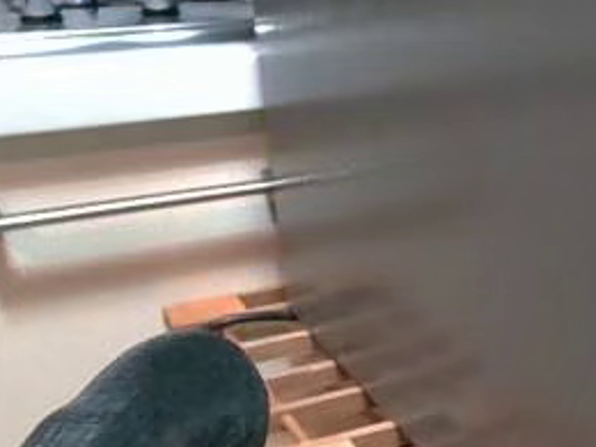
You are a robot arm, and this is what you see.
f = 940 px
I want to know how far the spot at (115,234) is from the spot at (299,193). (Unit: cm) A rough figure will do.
12
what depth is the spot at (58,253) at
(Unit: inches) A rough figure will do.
24
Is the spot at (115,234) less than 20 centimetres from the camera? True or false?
False
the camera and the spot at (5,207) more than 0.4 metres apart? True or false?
True
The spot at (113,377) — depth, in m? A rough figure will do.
0.08
